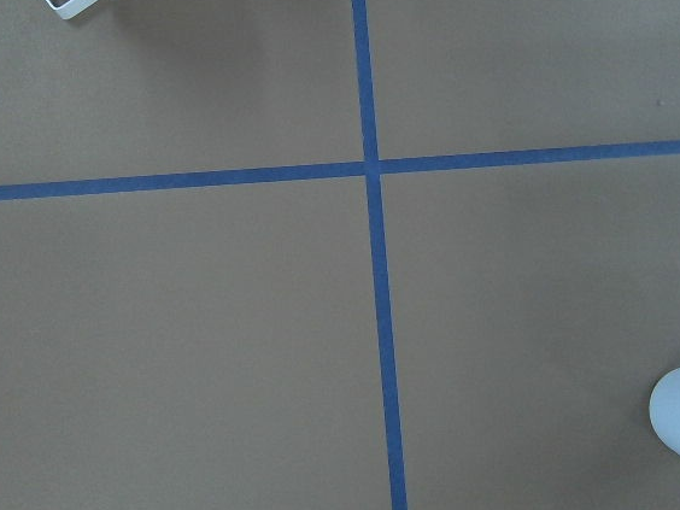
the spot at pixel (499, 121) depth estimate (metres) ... 0.388
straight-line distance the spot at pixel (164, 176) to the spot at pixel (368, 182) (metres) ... 0.139
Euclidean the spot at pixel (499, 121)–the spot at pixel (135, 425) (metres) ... 0.319
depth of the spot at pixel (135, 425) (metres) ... 0.369
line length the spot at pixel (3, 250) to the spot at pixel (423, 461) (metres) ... 0.313
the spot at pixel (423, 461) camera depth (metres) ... 0.368
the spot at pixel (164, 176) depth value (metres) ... 0.383
